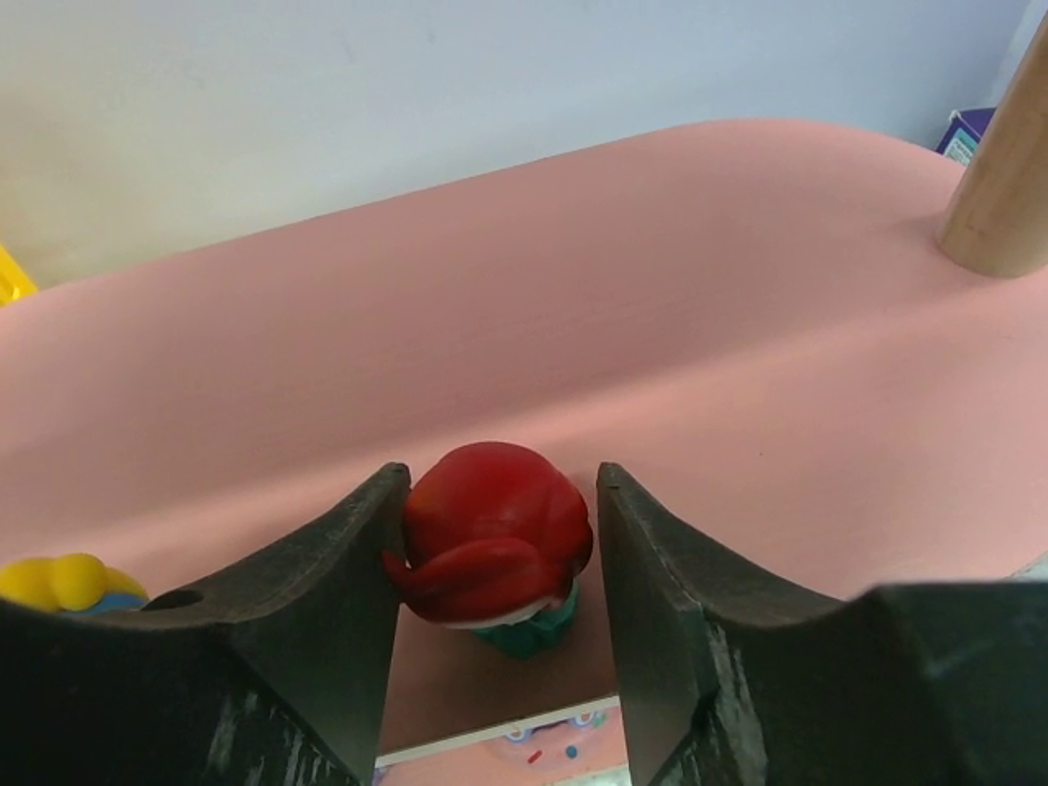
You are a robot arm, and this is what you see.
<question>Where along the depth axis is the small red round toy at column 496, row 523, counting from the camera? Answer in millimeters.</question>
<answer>113</answer>
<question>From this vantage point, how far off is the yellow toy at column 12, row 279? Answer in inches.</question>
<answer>13.9</answer>
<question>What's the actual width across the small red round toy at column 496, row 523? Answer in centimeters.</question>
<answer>3.3</answer>
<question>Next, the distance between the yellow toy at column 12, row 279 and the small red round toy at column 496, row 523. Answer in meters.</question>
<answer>0.381</answer>
